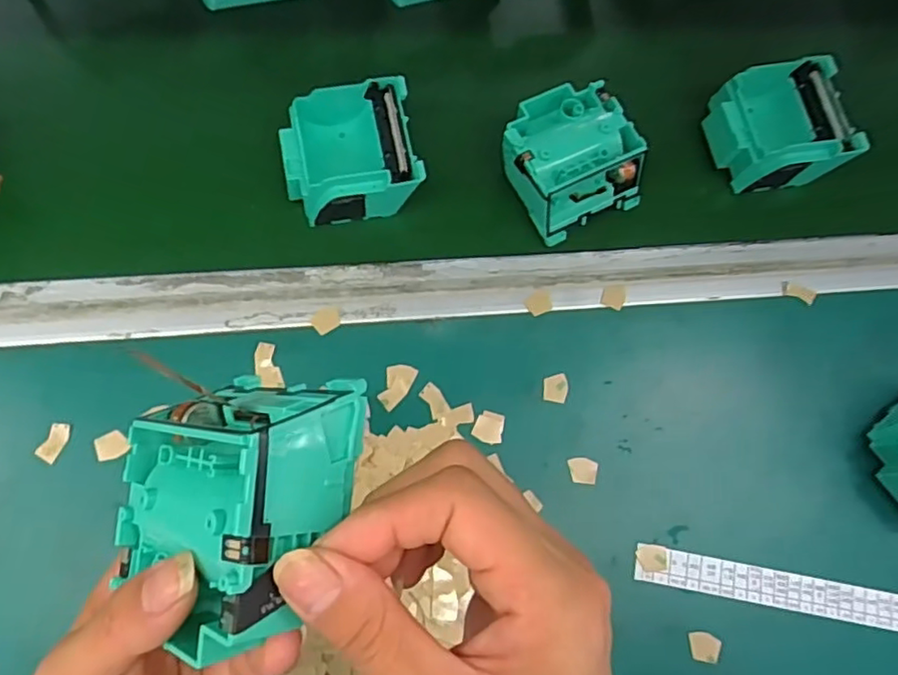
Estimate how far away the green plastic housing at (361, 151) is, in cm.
38.2
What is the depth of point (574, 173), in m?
0.374
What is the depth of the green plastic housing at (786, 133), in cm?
41.4
